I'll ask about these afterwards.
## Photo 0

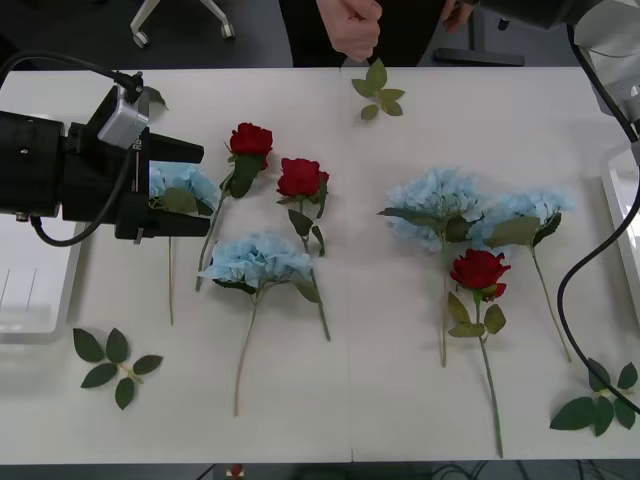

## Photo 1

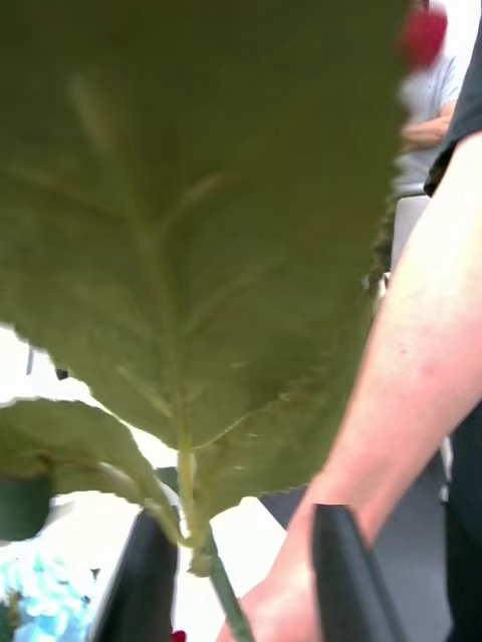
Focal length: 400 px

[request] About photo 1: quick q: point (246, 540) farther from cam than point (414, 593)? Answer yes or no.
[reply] no
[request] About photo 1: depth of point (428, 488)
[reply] It's 145.1 cm away.
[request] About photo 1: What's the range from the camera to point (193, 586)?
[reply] Depth: 48.3 cm.
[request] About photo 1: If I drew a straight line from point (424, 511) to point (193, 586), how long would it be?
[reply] Around 118.4 cm, point to point.
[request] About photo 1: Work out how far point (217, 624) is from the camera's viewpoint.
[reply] Estimated at 44.0 cm.
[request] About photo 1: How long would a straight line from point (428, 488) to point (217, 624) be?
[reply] Approximately 128.1 cm.
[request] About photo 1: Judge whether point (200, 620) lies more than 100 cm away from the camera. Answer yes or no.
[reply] no
